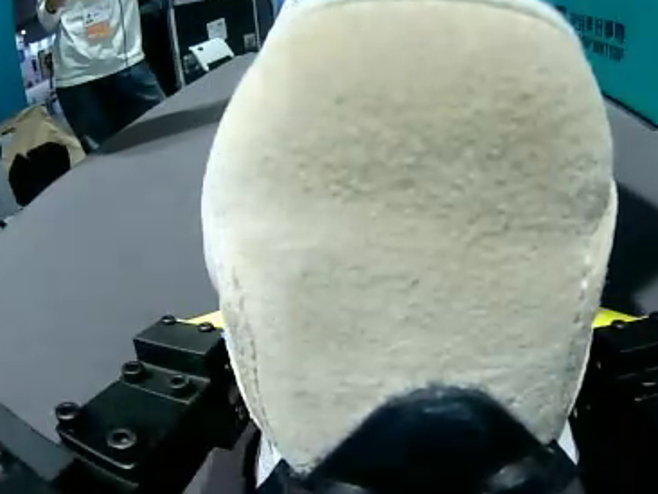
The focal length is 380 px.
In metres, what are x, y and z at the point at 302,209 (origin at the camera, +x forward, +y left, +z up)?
(0.056, 0.004, 0.005)

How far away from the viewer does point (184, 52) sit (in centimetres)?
173.8

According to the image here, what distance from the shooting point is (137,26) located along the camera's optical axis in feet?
3.47

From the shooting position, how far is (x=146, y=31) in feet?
5.13

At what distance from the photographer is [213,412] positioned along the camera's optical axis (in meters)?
0.08

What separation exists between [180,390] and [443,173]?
6.8 cm

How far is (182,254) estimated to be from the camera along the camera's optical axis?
21.3 centimetres

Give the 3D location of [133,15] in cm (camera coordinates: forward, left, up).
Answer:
(102.1, 73.0, 72.6)

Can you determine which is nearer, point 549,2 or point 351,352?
point 351,352

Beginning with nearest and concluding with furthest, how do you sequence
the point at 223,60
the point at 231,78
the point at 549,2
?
the point at 549,2 < the point at 231,78 < the point at 223,60

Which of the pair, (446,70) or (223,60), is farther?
(223,60)

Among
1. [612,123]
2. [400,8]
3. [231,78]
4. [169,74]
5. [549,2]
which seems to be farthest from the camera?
[169,74]

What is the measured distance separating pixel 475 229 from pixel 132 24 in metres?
1.41

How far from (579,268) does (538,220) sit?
0.01 m

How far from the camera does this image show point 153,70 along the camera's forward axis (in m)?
1.68

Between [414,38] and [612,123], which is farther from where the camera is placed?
[612,123]

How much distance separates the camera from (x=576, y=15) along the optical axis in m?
0.35

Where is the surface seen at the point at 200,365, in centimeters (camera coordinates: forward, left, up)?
(8.1, 3.0, -2.8)

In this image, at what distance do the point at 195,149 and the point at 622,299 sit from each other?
0.35m

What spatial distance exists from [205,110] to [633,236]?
0.47m

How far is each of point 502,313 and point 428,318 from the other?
0.037 ft

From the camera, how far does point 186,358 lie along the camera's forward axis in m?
0.08

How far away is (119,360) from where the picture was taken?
0.502 ft
